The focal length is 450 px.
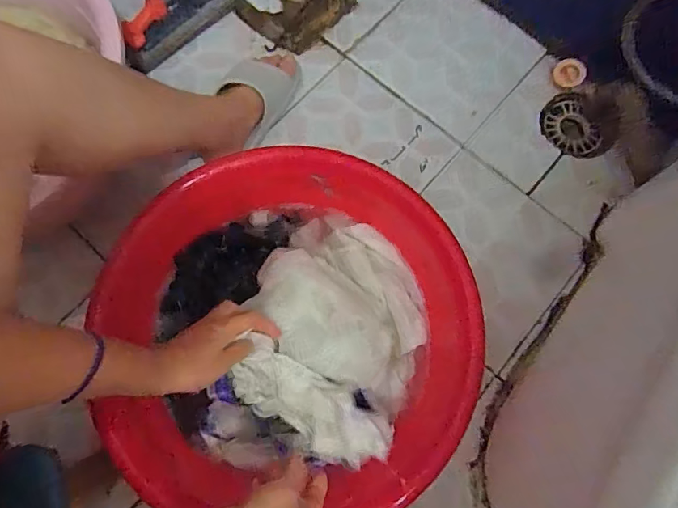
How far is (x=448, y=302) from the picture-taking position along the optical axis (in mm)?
542

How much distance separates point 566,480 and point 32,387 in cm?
57.2

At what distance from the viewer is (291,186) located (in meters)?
0.555

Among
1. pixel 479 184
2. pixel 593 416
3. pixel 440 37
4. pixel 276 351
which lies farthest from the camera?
pixel 440 37

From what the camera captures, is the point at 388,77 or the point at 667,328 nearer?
the point at 667,328

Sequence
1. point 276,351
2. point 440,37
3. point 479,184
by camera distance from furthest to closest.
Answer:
point 440,37 → point 479,184 → point 276,351

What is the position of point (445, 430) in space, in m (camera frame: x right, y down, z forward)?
(0.109, 0.181, 0.465)

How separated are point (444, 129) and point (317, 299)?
37.0 cm

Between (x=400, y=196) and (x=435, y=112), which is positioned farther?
(x=435, y=112)

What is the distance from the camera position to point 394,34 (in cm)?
76.5

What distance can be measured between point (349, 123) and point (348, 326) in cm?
35.1

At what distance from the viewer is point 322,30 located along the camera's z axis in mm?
743

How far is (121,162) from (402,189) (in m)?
0.418

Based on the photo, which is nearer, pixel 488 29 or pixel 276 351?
pixel 276 351

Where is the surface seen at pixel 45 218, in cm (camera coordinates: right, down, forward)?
(-42.9, -5.3, 66.3)

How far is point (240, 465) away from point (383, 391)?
7.33 inches

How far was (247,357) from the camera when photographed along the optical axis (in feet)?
1.591

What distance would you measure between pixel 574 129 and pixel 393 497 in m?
0.611

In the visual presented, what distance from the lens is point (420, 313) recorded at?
1.852 feet

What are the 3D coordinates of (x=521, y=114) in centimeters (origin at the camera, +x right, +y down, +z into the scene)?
(29.1, -22.3, 72.4)

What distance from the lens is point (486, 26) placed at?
2.545 ft

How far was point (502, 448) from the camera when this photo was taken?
0.607 metres

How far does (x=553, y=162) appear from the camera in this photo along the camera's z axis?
701 mm
